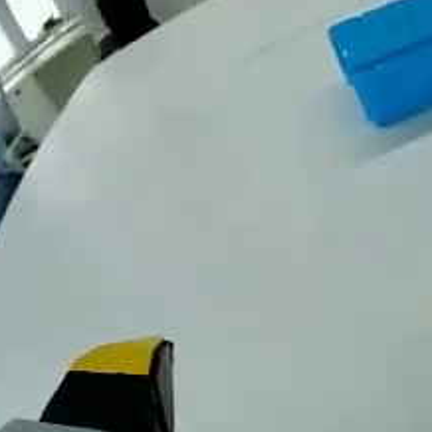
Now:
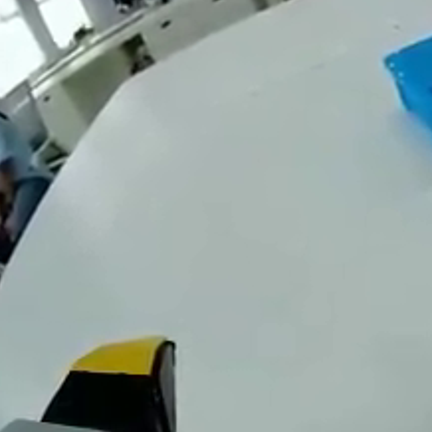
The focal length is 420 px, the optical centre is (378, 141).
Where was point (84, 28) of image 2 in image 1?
[52, 18]
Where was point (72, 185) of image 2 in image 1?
[45, 179]
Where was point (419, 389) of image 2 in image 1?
[382, 368]
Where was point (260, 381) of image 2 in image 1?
[224, 365]
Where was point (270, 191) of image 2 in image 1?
[231, 169]
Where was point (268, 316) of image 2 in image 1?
[230, 297]
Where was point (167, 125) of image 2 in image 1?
[132, 109]
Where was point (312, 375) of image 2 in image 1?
[275, 357]
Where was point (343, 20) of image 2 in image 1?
out of view
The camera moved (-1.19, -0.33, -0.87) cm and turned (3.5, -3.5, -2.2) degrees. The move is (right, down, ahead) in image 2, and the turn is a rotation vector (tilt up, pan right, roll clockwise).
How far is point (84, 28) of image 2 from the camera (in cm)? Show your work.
Same point in image 1: (52, 18)
Lens distortion: too large to triangulate
Depth by eye ≈ 398.3 cm
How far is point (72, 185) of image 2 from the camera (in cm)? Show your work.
Same point in image 1: (45, 179)
Lens distortion: too large to triangulate
Depth by eye ≈ 56.7 cm
